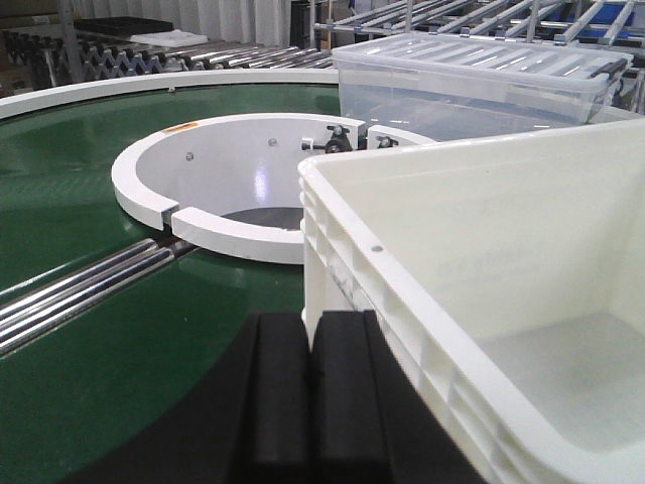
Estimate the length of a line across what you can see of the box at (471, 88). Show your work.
Physical size ≈ 55.5 cm
Edge pixels: (340, 79), (611, 99)
Size in the image = sqrt((611 - 340)^2 + (99 - 79)^2) = 272 px
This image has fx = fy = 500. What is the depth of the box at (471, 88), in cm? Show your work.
Distance = focal length * physical size / size in the image = 500 * 55.5 / 272 = 102.0 cm
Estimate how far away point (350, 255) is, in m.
0.303
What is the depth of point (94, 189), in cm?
88.9
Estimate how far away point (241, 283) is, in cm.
62.6
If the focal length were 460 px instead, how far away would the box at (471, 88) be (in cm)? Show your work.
Distance = focal length * physical size / size in the image = 460 * 55.5 / 272 = 93.9 cm
